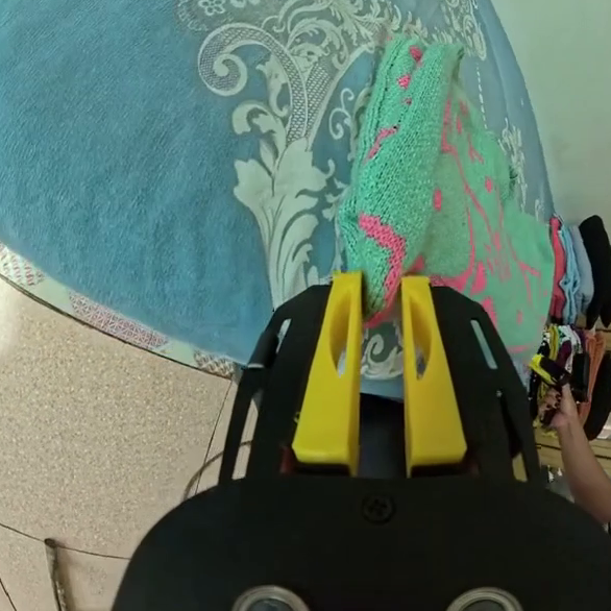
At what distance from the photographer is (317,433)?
6.9 cm

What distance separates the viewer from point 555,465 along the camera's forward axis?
1.19 metres

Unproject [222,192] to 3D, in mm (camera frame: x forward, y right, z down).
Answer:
(166, -51, -65)

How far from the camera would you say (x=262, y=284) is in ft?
0.62

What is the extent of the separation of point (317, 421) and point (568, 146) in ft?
4.61

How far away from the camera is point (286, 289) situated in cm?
19.9

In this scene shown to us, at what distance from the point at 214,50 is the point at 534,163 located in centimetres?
106.3

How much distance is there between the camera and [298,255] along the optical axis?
7.96 inches

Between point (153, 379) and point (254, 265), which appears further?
point (153, 379)

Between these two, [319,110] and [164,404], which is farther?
[164,404]

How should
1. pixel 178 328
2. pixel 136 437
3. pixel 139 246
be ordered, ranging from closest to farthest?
pixel 139 246
pixel 178 328
pixel 136 437

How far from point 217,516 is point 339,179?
225mm

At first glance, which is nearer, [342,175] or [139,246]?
[139,246]

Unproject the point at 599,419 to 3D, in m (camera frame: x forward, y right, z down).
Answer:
(0.840, 1.320, 0.587)

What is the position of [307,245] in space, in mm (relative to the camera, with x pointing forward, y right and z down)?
(206, 0, -42)

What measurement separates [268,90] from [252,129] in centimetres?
3.5

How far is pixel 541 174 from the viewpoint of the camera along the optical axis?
2.620 ft

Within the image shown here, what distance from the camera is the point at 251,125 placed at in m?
0.17

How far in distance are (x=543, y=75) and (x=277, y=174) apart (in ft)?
3.66

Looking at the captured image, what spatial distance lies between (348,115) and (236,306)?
7.12 inches

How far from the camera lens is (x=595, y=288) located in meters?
0.78

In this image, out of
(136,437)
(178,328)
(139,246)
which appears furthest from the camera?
(136,437)

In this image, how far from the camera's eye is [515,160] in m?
0.56
